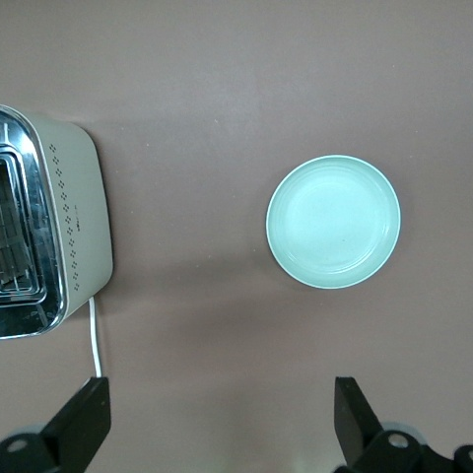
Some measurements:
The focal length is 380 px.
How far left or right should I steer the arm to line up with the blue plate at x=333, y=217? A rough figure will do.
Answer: Best guess: 140 mm to the right.
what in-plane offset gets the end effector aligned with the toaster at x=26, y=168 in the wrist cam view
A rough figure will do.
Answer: Slide 215 mm to the left and 116 mm up.
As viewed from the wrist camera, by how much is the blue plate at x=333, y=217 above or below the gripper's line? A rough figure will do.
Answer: Target offset 61 mm up.
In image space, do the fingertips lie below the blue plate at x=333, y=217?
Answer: Yep.
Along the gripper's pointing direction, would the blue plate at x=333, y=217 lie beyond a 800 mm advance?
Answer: nope
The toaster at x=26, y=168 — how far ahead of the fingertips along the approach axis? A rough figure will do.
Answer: Approximately 231 mm.
